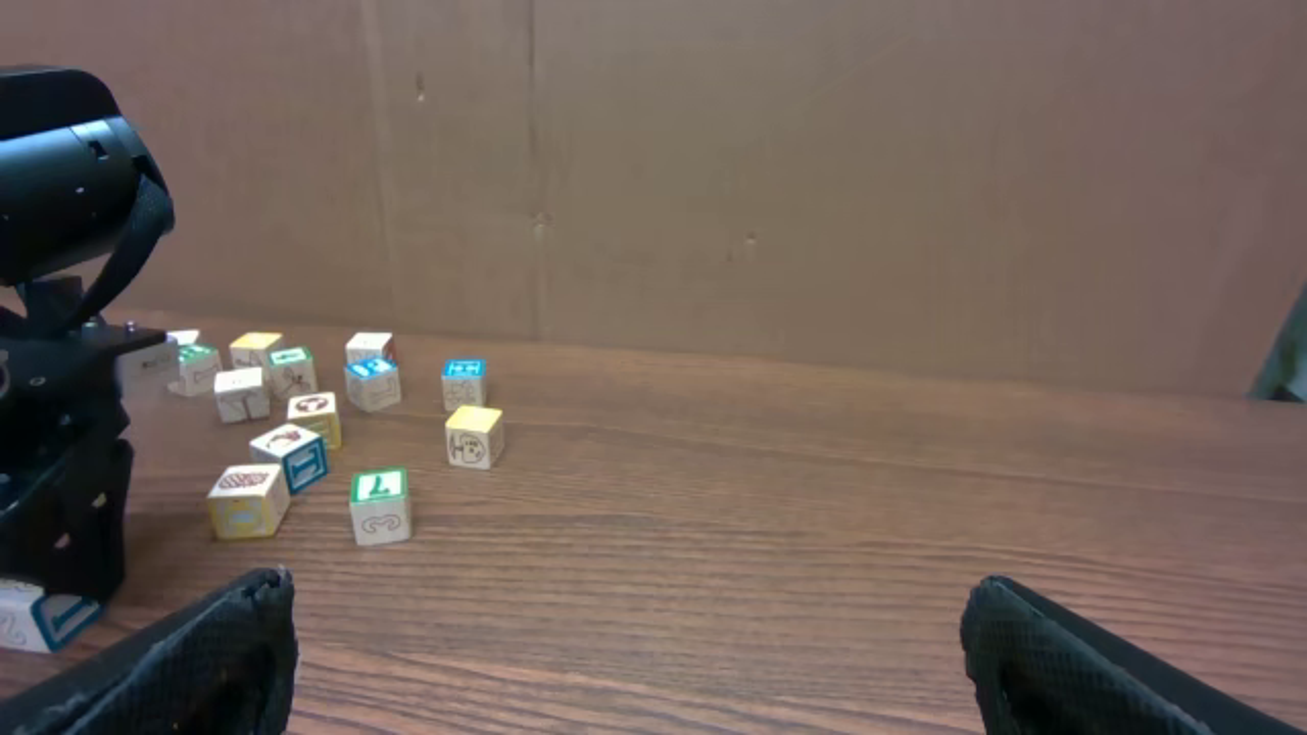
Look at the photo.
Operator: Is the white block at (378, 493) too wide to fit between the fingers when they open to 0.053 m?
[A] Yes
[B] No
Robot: [B]
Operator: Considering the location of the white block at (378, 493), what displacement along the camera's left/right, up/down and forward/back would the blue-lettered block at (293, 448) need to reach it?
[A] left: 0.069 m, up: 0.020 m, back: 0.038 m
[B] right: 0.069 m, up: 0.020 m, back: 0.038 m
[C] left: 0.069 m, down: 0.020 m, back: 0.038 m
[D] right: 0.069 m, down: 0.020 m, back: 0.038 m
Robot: [D]
